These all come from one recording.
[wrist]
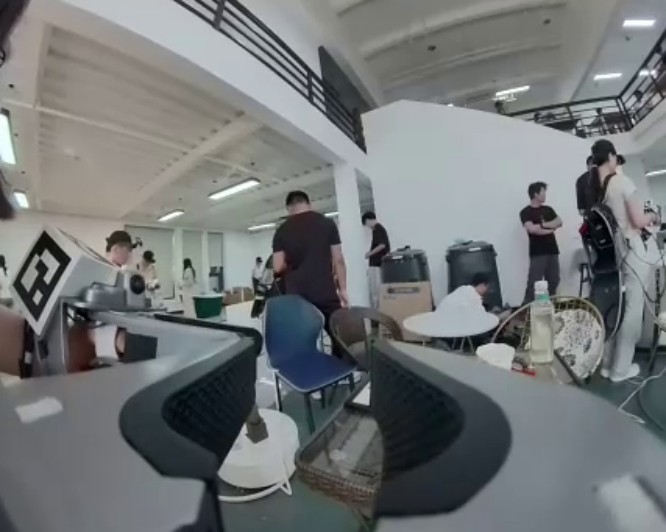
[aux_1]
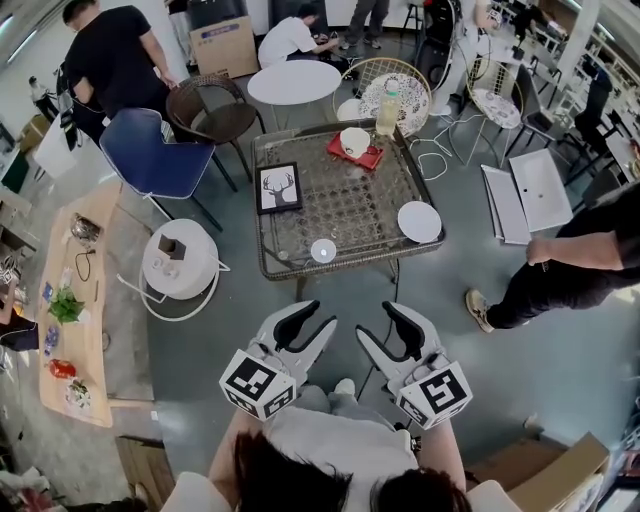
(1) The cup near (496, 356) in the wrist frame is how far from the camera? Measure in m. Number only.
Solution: 0.56
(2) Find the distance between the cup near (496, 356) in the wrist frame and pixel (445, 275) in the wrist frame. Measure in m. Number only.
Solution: 2.95
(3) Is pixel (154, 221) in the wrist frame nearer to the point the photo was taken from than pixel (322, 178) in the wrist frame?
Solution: no
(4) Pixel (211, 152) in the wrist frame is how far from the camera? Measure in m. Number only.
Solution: 2.24
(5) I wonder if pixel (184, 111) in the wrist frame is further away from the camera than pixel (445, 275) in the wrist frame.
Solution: no
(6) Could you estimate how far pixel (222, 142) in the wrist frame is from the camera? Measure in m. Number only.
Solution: 2.09
